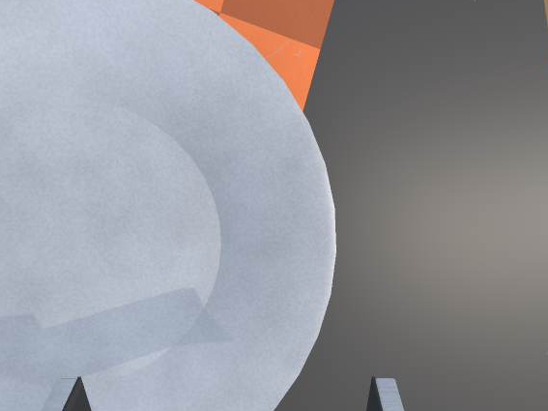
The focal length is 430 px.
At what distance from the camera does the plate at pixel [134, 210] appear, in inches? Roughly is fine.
The depth is 5 inches.
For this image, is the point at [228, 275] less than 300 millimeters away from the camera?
Yes
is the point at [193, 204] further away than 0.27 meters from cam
No
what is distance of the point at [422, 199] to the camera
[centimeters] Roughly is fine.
Close to 15 centimeters.
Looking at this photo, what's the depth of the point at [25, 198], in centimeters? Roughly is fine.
Roughly 12 centimeters from the viewpoint.
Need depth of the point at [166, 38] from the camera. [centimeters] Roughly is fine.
About 11 centimeters.
